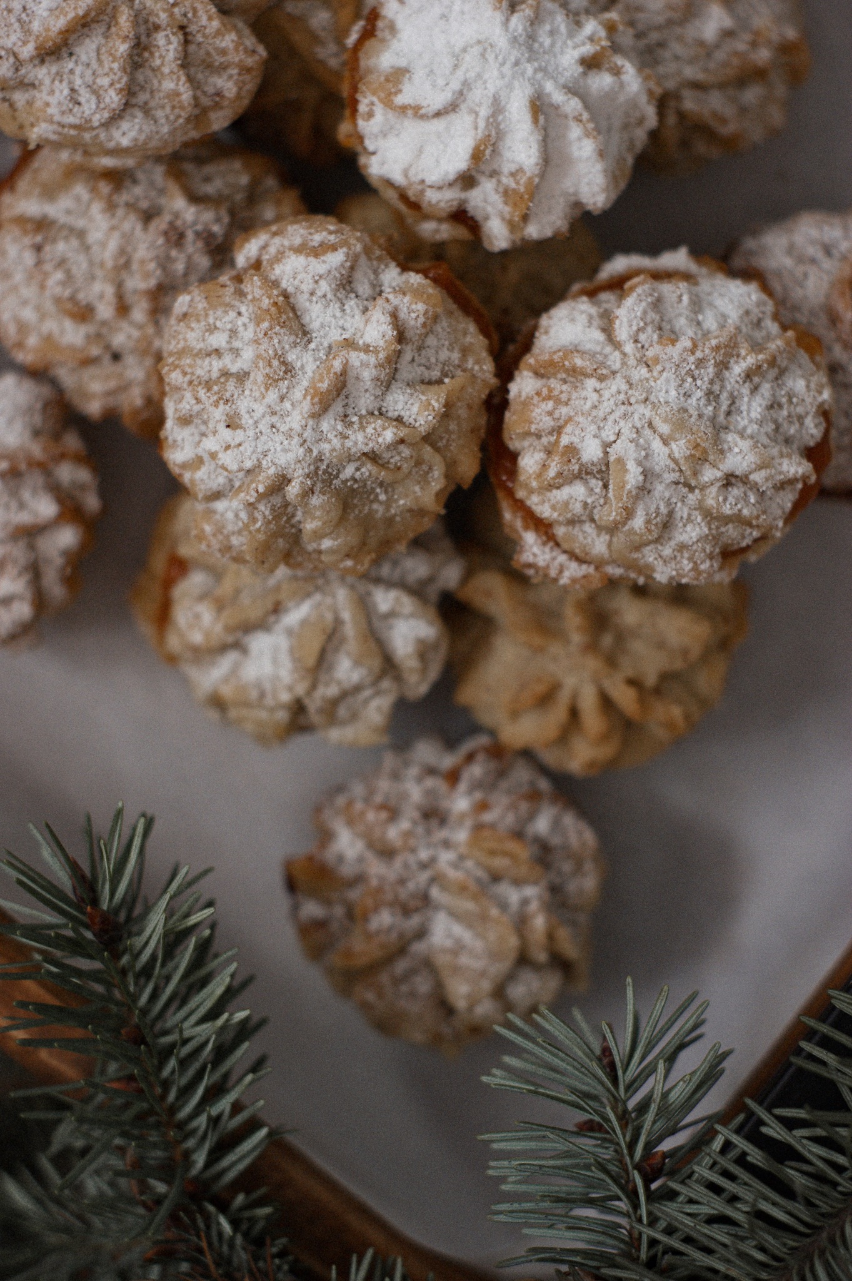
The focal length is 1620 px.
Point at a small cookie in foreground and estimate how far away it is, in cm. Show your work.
Pixel: (321, 398)
Endpoints: (298, 568), (344, 227)
Size in pixels = sqrt((344 - 298)^2 + (568 - 227)^2) = 344 px
True size: about 4.1 cm
Depth = focal length * true size / size in pixels = 1620 * 4.1 / 344 = 19.3 cm
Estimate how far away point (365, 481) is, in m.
0.196
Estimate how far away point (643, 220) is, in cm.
24.5
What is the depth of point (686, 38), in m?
0.215
